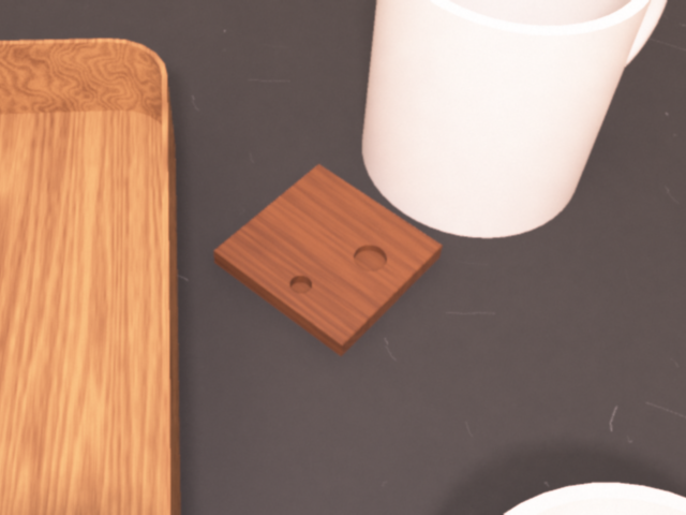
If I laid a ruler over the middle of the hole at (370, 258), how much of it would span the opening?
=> 1.3 centimetres.
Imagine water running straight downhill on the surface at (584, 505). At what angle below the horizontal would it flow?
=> 85°.
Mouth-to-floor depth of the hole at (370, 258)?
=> 0.4 centimetres.
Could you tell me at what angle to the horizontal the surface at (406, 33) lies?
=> 90°.
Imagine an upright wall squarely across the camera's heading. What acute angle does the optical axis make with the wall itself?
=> 38°.
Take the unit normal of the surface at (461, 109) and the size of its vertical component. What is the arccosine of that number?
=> 90°.
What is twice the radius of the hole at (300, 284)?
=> 0.8 centimetres.
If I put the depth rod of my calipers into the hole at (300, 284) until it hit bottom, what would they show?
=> 0.4 centimetres.
